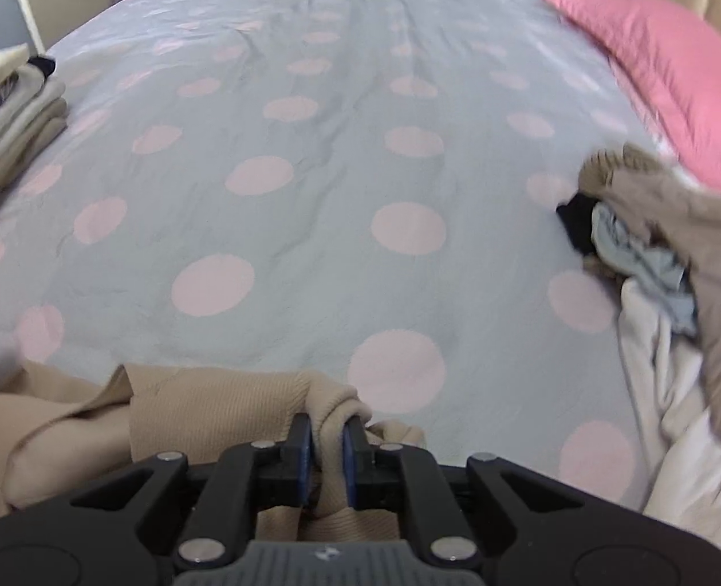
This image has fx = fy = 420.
closest to lens, the spot at <194, 172> or the spot at <112, 309> - the spot at <112, 309>
the spot at <607, 382> camera depth - 30.8 centimetres
the spot at <423, 279> camera depth - 36.4 centimetres
the spot at <606, 432> depth estimate - 28.3 centimetres
the spot at <617, 362>/the spot at <645, 458> farther from lens - the spot at <617, 362>
